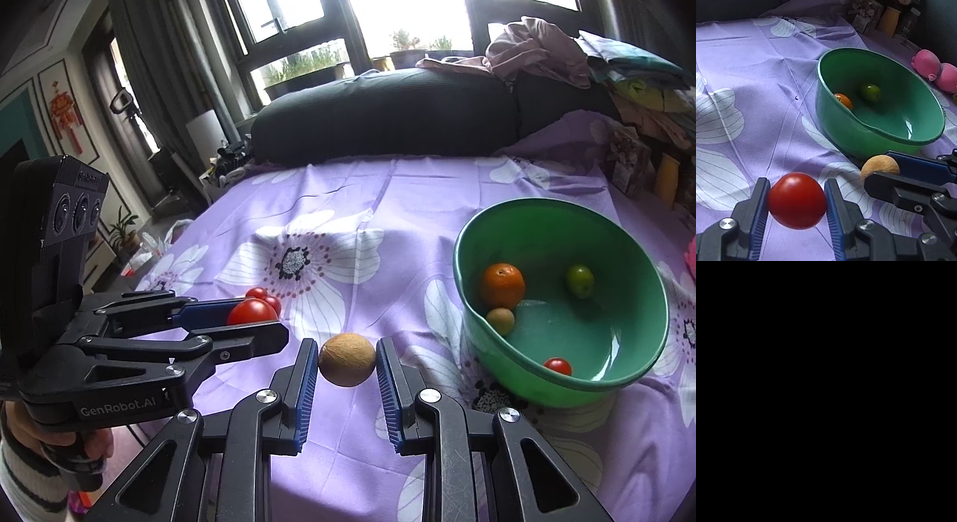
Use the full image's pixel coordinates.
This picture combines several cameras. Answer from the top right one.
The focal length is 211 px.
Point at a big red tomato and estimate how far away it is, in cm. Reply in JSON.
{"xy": [797, 199], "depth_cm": 10.0}
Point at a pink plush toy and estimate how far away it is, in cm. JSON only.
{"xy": [938, 71], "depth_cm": 51.3}
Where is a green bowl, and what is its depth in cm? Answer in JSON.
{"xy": [929, 120], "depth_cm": 28.6}
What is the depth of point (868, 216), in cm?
19.3
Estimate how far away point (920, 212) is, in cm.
9.7
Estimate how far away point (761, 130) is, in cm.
25.9
